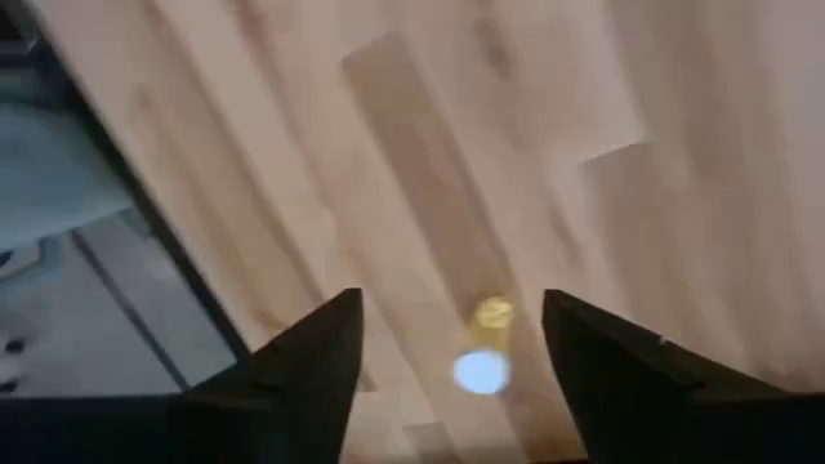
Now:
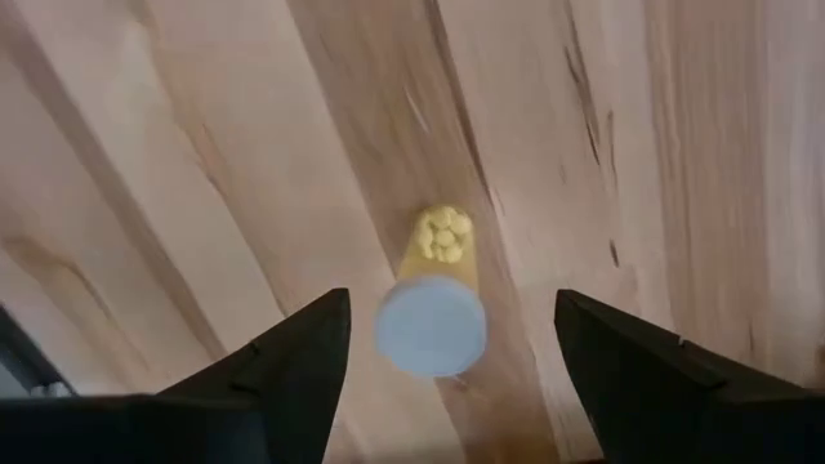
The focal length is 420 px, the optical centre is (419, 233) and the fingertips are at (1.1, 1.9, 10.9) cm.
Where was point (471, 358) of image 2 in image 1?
[508, 383]
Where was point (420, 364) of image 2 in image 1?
[481, 386]
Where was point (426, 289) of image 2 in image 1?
[481, 347]
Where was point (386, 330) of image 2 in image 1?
[462, 368]
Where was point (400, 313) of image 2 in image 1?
[470, 357]
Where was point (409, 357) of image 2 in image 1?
[475, 382]
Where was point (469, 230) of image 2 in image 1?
[508, 310]
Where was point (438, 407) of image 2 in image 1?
[501, 416]
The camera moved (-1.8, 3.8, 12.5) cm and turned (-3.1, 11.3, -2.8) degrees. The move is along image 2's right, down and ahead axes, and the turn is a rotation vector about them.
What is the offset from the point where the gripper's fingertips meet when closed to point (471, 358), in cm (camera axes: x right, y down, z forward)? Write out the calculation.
Same point in image 1: (508, 383)
Lens distortion: small
Without the rotation = (508, 383) rotated by (3.1, -11.3, 2.8) degrees = (417, 357)
Parallax in x = 417 - 471 = -54 px
Pixels from centre = 417 - 419 = -2 px
Depth = (focal length × move right - pixels from centre × move ahead) / parallax = (420 × (-1.8) - (-2) × 12.5) / (-54) = (-756 - (-25)) / (-54) = -731 / (-54) = 13.5 cm
Right of the camera = (x - centre x) × depth / focal length = (471 - 419) × 13.5 / 420 = 1.7 cm
Down from the camera = (y - centre y) × depth / focal length = (358 - 233) × 13.5 / 420 = 4.0 cm
From the fingertips = (right, down, depth) - fingertips = (1.7, 4.0, 13.5) - (1.1, 1.9, 10.9) = (0.6, 2.1, 2.6) cm
Between the fingers? no
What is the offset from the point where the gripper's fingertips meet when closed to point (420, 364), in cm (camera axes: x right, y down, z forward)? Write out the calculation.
Same point in image 1: (481, 386)
Lens distortion: small
Without the rotation = (481, 386) rotated by (3.1, -11.3, 2.8) degrees = (391, 360)
Parallax in x = 391 - 420 = -29 px
Pixels from centre = 391 - 419 = -28 px
Depth = (focal length × move right - pixels from centre × move ahead) / parallax = (420 × (-1.8) - (-28) × 12.5) / (-29) = (-756 - (-350)) / (-29) = -406 / (-29) = 14.0 cm
Right of the camera = (x - centre x) × depth / focal length = (420 - 419) × 14.0 / 420 = 0.0 cm
Down from the camera = (y - centre y) × depth / focal length = (364 - 233) × 14.0 / 420 = 4.4 cm
From the fingertips = (right, down, depth) - fingertips = (0.0, 4.4, 14.0) - (1.1, 1.9, 10.9) = (-1.1, 2.5, 3.1) cm
Between the fingers? no
